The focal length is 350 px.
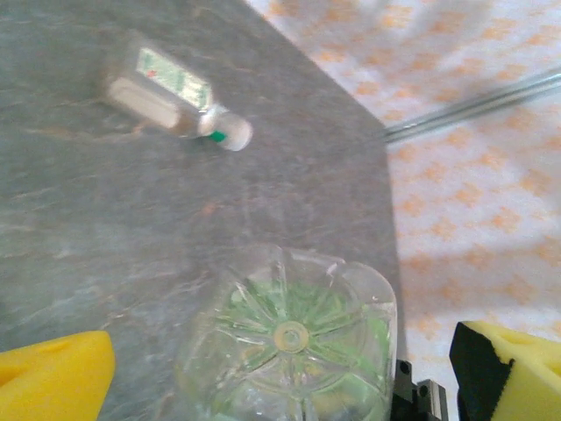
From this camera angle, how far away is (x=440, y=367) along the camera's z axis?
73.3cm

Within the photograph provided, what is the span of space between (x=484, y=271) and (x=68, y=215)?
29.99 inches

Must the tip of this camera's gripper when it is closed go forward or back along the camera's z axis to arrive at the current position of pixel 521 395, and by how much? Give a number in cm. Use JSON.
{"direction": "back", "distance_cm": 2.7}

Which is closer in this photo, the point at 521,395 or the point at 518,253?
the point at 521,395

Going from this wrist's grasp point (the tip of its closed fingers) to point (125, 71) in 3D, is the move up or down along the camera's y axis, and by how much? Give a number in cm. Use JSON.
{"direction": "up", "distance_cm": 15.2}

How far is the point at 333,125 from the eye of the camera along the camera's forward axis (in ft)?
2.207

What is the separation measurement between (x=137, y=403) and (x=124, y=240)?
0.468ft

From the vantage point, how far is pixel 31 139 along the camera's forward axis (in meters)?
0.273

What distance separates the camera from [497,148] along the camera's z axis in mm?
754

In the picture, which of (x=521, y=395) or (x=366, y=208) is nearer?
(x=521, y=395)

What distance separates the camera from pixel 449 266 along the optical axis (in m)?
0.769

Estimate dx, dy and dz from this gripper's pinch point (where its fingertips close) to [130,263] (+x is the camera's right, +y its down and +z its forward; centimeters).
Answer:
(-13.6, 1.3, 22.3)

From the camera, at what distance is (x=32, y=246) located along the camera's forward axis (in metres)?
0.261

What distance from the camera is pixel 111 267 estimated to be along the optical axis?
30.3 cm

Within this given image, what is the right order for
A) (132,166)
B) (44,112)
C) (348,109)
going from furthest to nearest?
(348,109) > (132,166) > (44,112)

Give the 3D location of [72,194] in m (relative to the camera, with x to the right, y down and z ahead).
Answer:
(-0.172, -0.014, 0.289)

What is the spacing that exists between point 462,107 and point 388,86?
0.199 meters

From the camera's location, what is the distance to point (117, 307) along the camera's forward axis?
0.301m

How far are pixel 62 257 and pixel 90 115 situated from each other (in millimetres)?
131

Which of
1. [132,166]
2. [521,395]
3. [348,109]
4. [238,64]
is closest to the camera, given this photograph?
[521,395]

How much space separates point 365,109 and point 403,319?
495 mm

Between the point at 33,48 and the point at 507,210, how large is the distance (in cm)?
82.5

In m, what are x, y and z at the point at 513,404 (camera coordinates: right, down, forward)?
(0.048, 0.039, 0.069)

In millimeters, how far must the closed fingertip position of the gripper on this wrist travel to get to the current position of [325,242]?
490

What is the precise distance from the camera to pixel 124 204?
0.323m

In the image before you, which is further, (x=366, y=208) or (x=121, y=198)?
(x=366, y=208)

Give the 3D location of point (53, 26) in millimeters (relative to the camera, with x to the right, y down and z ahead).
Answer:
(-197, -163, 302)
